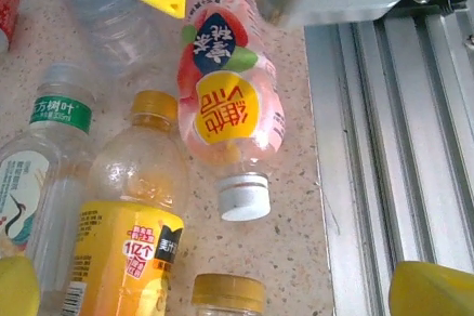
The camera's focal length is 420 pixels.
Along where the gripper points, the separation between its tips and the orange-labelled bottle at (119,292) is 3.3 in.
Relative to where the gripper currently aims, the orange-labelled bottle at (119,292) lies 1.8 in left and 3.9 in down.
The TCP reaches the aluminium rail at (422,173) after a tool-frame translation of 5.4 in right, 3.0 in down and 6.5 in forward.
